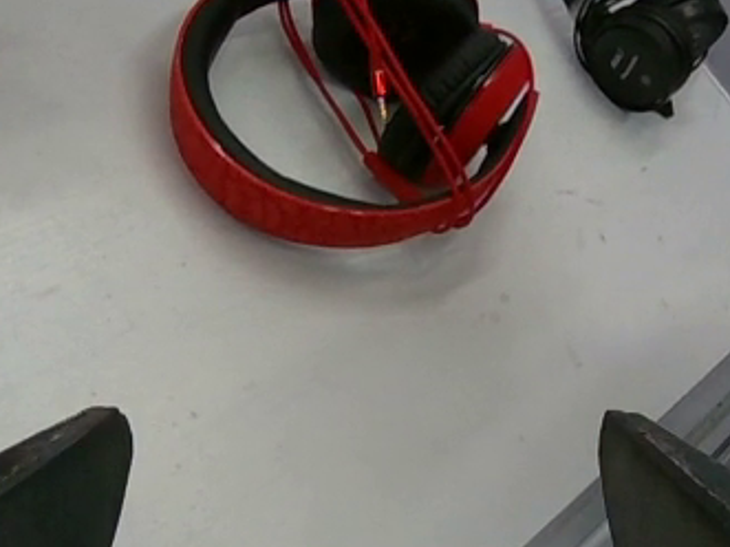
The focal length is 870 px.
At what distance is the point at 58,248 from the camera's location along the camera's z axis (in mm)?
376

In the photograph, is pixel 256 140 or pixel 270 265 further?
pixel 256 140

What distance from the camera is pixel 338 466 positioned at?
1.258ft

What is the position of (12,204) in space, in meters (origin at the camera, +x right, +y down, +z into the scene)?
(-0.151, -0.029, 0.376)

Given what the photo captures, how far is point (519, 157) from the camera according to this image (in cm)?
54.0

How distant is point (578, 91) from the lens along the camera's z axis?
60.0 cm

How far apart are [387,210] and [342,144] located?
0.088 metres

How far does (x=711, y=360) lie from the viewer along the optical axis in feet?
1.736

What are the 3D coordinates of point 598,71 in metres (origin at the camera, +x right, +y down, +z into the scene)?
(0.160, -0.138, 0.597)

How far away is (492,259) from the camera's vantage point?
0.487 m

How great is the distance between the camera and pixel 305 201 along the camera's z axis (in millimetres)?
392

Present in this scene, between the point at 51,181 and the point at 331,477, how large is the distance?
180mm

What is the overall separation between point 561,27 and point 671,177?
0.133 meters

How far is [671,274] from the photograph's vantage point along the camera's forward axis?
55.1 cm

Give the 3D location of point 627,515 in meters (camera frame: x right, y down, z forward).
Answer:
(0.040, 0.037, 0.128)

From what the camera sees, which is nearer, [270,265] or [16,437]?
[16,437]

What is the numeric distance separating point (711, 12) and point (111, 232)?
43.2 cm

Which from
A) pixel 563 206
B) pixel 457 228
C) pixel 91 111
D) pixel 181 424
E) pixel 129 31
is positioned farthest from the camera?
pixel 563 206

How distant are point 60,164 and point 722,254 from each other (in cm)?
42.7

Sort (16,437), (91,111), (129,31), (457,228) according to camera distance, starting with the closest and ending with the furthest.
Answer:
(16,437) → (91,111) → (129,31) → (457,228)

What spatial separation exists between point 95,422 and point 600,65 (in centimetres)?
52.7

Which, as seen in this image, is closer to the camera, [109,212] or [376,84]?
[109,212]

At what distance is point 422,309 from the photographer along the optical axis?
1.467 feet
